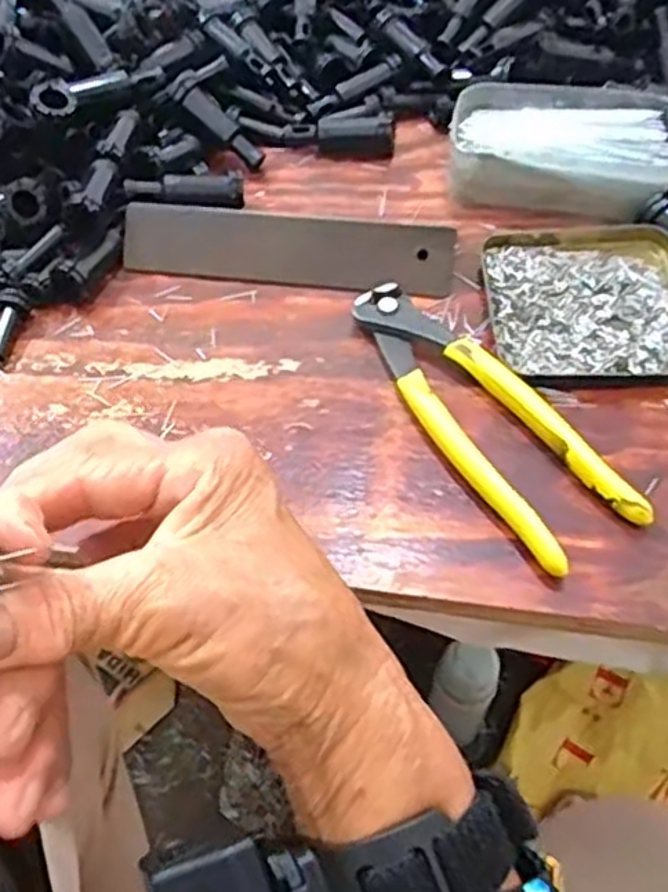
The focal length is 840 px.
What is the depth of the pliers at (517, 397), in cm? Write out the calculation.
Edges: (389, 282), (633, 524)
Physical size parallel to the image plane ≈ 15.7 cm
Size in pixels = √((633 - 389)² + (524 - 282)²) = 344 px
Distance = focal length × physical size / size in pixels = 840 × 15.7 / 344 = 38.3 cm
